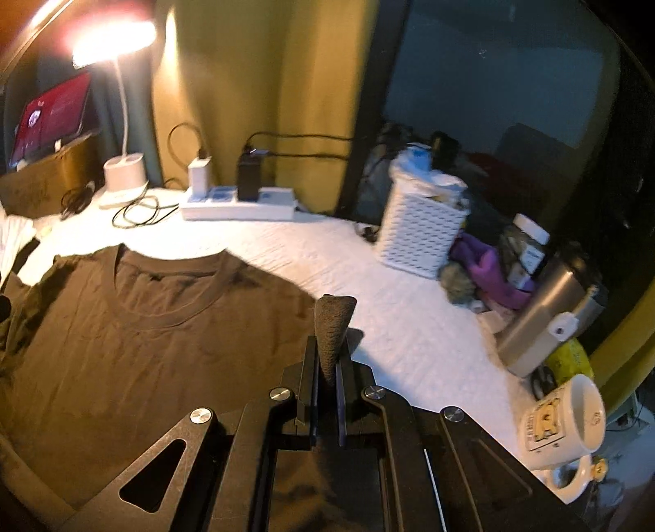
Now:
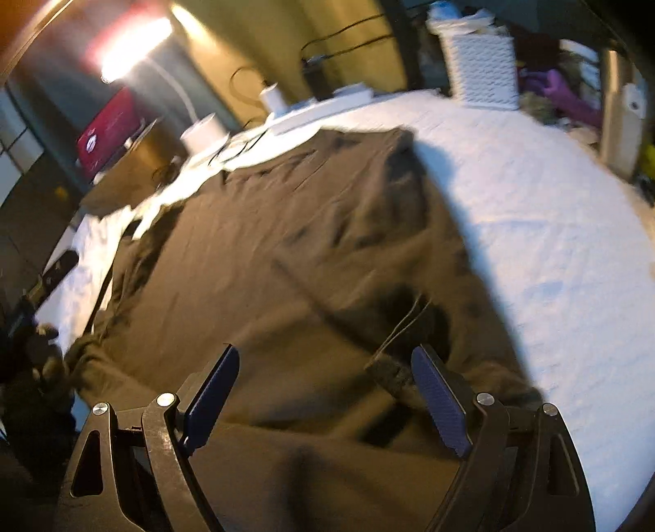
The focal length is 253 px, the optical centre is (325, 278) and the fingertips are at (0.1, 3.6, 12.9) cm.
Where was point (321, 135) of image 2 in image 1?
[222, 259]
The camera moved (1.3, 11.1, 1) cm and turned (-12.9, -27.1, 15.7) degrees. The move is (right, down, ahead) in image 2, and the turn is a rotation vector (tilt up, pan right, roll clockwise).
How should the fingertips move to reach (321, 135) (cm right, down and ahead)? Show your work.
In image 1: (222, 259)
Lens distortion: too large to triangulate
Depth ≈ 28.5 cm
Right of the camera ≈ -0.6 cm
Down from the camera ≈ -18.3 cm
Offset = (right, down, depth) - fingertips = (-0.6, -18.3, 28.5) - (0.1, 3.6, 12.9) = (-0.7, -21.9, 15.6) cm
Would closing now pinch that exact spot? no
